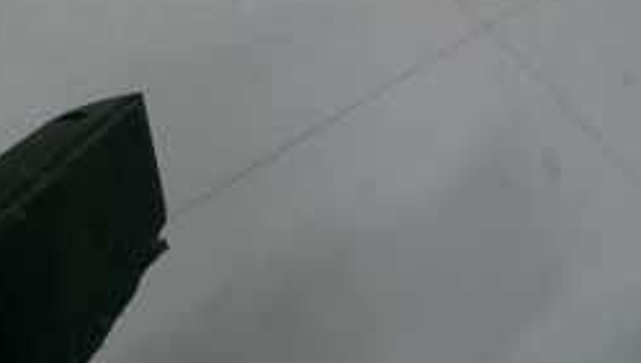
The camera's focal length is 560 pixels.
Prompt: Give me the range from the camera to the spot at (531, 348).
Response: 12.9 centimeters

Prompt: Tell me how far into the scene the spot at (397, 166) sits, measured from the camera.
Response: 14.9 centimeters

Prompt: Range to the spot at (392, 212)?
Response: 14.3 centimeters

